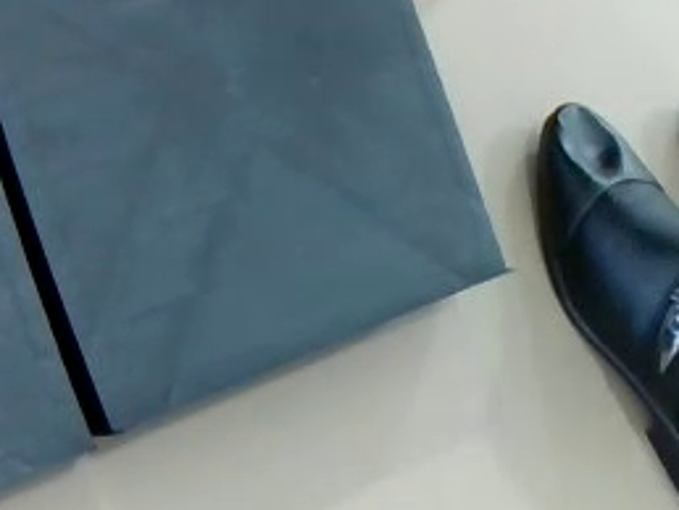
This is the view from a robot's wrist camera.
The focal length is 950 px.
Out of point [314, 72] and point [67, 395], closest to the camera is point [67, 395].
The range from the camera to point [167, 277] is 39.7 cm.
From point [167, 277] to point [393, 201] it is 11.7 cm.
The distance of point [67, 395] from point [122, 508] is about 8.2 cm.
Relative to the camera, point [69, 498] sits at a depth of 41.6 cm.
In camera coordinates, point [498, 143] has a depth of 58.5 cm.
